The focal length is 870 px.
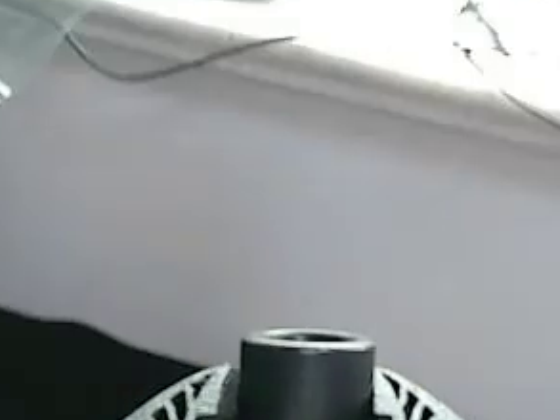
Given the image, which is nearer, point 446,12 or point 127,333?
point 446,12

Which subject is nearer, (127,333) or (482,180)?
(482,180)

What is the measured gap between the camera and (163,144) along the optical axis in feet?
1.84

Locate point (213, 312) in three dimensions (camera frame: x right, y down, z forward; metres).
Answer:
(-0.047, 0.072, 0.613)

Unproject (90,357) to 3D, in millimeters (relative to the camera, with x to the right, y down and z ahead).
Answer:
(-141, 111, 654)

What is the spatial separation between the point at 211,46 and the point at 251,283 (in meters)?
0.17

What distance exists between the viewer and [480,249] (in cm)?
51.1

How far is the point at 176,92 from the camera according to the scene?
1.767ft

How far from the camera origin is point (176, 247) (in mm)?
596

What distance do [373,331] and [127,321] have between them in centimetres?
19.1

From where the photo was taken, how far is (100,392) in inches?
24.46

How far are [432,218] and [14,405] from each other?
0.32 metres

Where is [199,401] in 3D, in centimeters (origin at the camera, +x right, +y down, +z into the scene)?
(-1.2, 2.8, 12.6)

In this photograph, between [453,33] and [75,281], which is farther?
[75,281]

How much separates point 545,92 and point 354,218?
15.2cm

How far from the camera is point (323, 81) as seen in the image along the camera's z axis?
47.5 centimetres

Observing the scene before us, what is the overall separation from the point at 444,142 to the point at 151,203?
0.21 m

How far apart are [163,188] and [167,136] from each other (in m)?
0.04

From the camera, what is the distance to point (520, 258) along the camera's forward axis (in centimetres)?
50.4

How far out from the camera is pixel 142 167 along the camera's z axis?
57.5 cm

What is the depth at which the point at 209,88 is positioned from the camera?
52.9 centimetres
